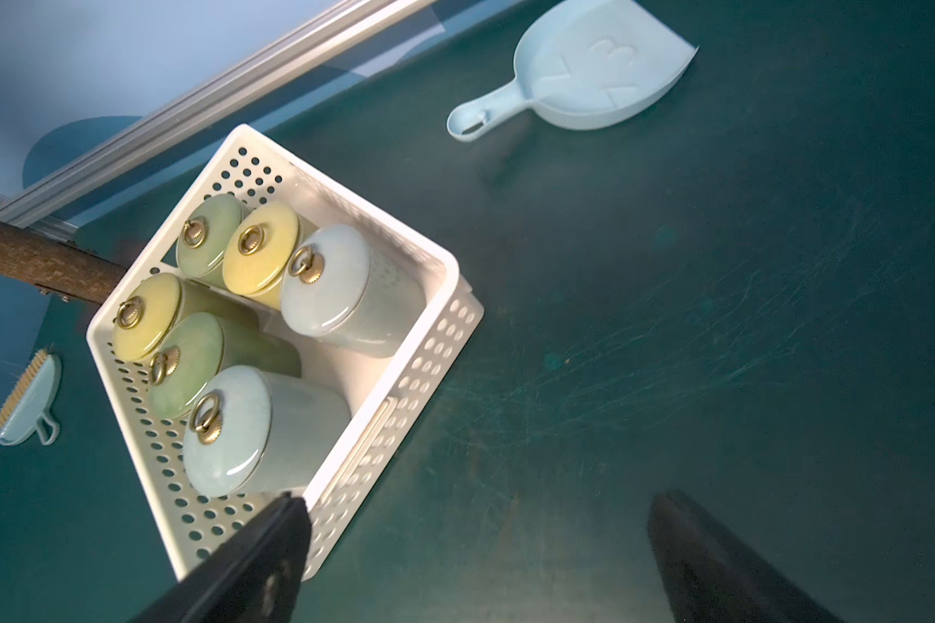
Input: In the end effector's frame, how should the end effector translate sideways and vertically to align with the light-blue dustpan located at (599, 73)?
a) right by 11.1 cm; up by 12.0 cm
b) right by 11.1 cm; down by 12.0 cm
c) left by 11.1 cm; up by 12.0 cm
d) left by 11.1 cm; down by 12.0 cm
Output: a)
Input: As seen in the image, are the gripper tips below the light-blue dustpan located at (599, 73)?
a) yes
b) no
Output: a)
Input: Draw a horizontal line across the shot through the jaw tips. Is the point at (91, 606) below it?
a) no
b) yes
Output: b)
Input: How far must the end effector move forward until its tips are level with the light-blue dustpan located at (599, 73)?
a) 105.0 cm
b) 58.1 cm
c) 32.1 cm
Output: c)
